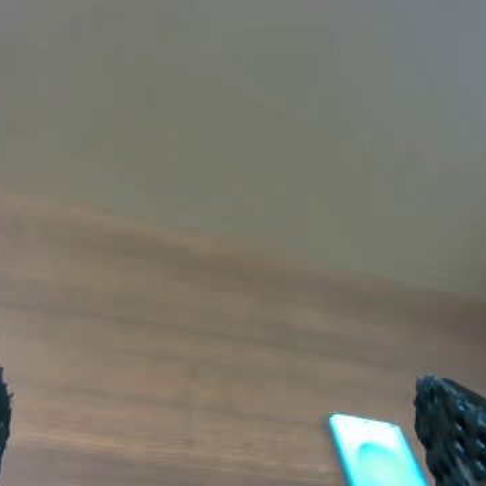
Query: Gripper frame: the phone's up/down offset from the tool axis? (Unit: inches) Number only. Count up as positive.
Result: -9.5
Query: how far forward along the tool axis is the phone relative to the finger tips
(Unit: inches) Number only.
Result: 6.7
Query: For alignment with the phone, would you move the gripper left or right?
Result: right
